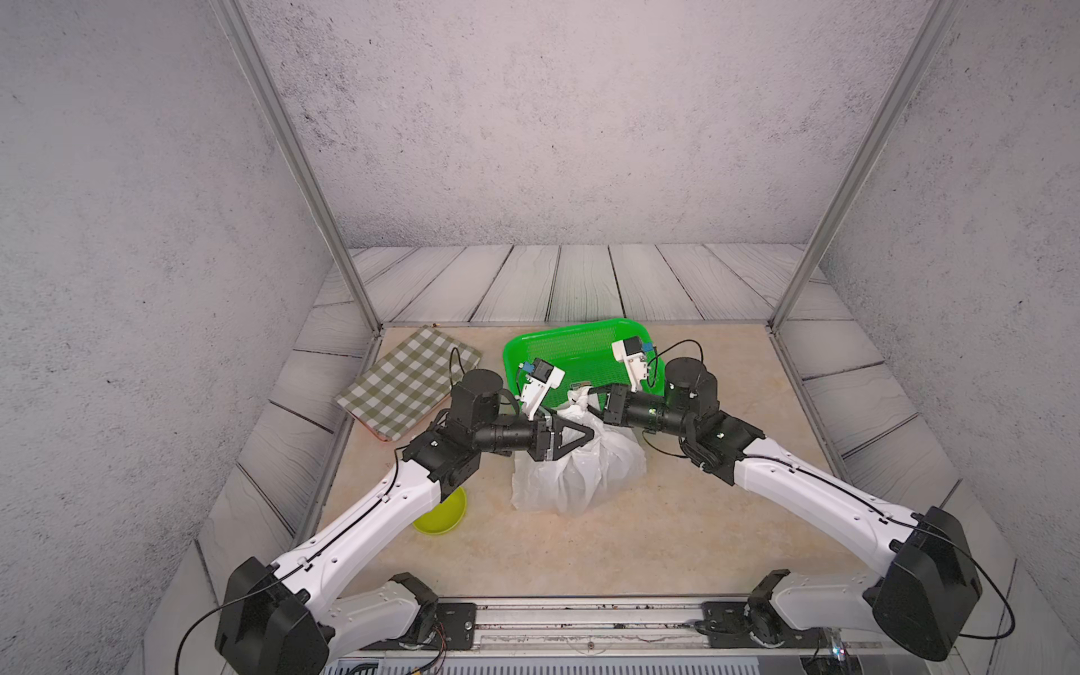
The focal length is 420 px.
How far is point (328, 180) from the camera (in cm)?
94.4
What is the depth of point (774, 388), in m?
1.08
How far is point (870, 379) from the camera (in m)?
0.91
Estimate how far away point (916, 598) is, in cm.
39.9
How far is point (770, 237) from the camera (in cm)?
106.5
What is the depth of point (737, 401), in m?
1.05
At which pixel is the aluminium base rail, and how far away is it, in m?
(669, 627), 0.759 m
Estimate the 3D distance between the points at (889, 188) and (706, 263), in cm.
39.6
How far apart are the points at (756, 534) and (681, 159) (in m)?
0.80
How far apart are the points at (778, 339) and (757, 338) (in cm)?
8.9
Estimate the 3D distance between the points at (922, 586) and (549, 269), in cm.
93.4
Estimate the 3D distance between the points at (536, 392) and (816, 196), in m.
0.83
